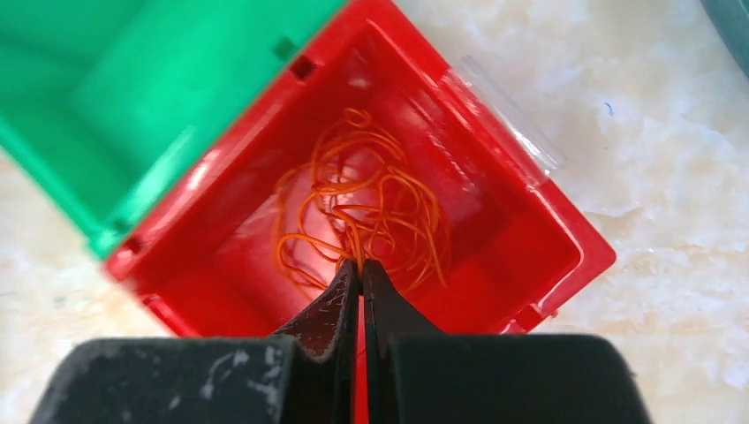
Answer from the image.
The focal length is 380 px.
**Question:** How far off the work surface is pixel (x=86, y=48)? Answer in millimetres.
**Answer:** 18

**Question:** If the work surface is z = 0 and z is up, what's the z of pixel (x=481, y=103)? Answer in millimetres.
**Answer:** 79

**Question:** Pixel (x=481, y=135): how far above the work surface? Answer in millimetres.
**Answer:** 78

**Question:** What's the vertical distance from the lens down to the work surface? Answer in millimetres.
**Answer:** 204

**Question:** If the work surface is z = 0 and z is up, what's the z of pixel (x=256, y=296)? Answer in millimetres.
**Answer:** 0

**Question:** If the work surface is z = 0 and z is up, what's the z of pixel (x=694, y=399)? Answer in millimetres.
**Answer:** 0

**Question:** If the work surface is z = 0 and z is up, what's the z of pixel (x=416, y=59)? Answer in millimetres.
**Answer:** 79

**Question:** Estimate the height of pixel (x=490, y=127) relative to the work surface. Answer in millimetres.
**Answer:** 79

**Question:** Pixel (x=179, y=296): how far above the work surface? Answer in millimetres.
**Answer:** 37

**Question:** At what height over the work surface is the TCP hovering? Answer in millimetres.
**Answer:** 61

